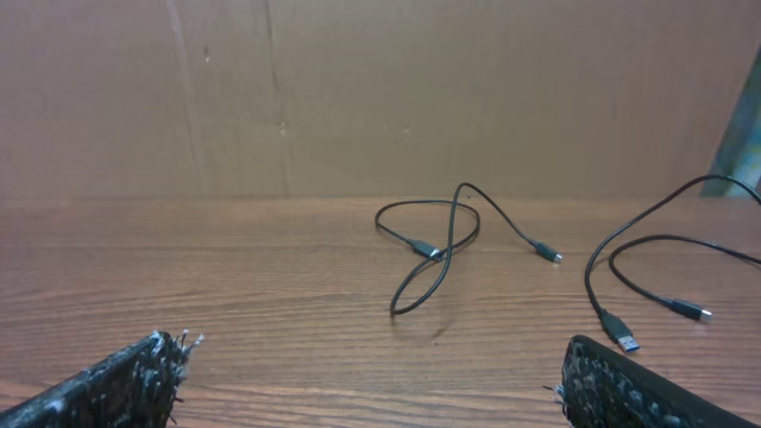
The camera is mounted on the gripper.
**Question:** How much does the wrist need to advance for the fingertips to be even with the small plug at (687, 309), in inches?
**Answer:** 8.9

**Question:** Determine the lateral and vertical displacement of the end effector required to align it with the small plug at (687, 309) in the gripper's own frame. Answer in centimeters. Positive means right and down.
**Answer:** [+29.7, +16.6]

